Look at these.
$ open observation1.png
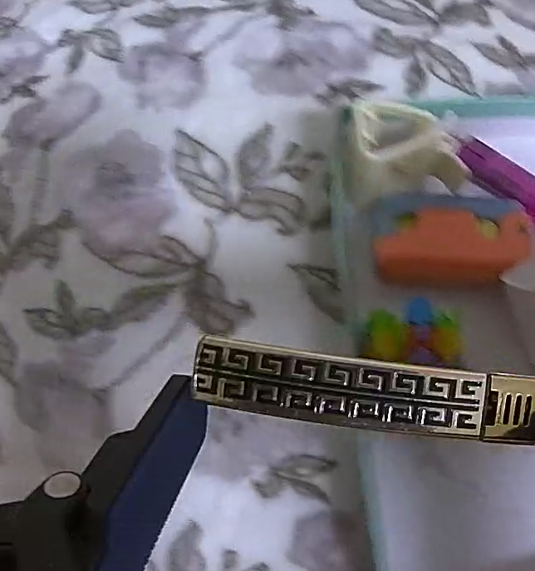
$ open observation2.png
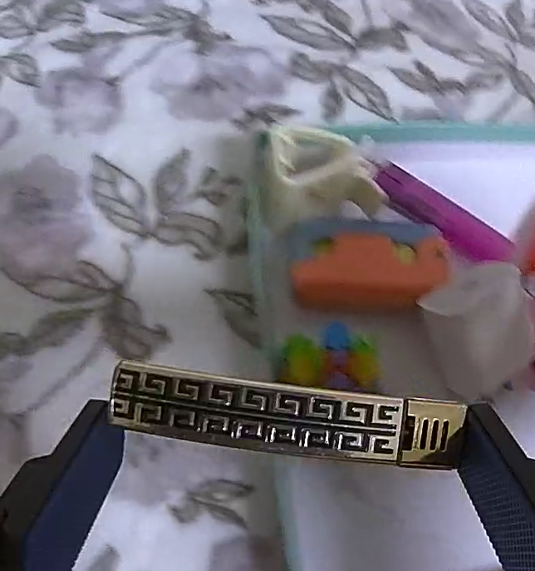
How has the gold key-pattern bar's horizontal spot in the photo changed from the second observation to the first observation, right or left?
right
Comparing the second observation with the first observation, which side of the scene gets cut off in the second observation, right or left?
left
